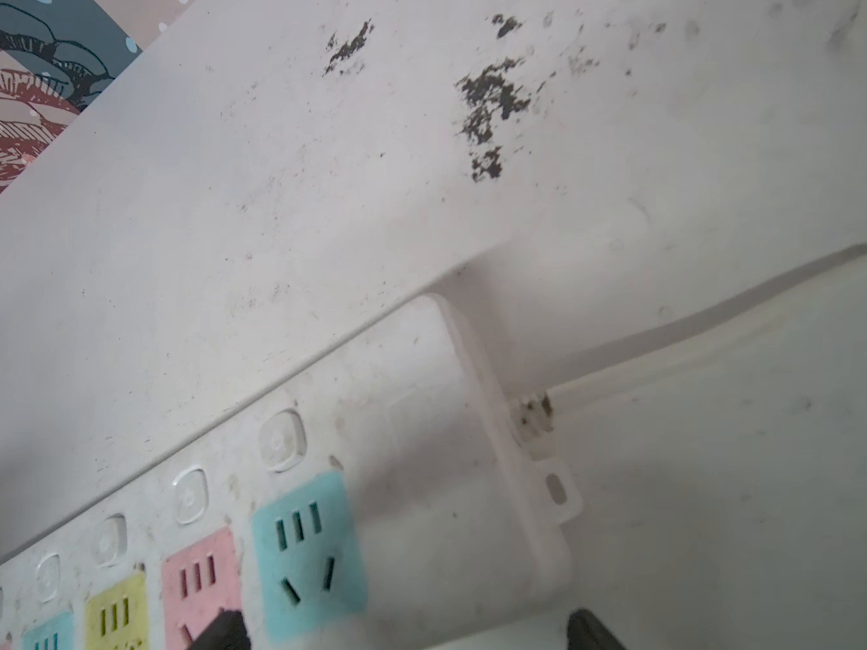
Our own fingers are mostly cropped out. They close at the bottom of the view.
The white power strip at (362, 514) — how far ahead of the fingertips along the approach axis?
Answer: About 2.5 cm along the axis.
